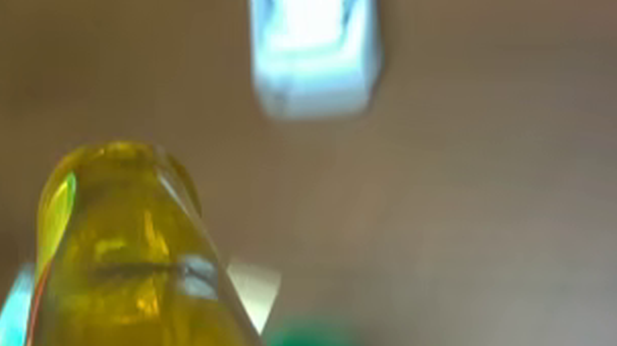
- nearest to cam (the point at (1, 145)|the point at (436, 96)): the point at (436, 96)
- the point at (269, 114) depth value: 59.0 centimetres
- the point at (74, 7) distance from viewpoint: 70.7 centimetres
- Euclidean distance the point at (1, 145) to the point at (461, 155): 45.2 centimetres
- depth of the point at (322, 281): 51.9 centimetres
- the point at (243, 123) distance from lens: 59.3 centimetres
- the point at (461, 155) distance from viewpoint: 53.6 centimetres
